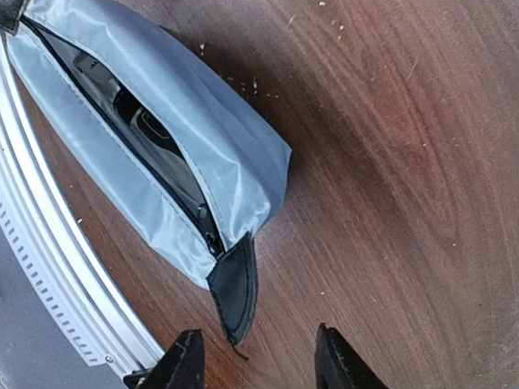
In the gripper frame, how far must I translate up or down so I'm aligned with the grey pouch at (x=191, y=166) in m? 0.040m up
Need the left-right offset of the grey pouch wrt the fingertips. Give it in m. 0.028m to the left
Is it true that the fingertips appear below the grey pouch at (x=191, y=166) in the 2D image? yes
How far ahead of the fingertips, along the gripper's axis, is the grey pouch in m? 0.057m
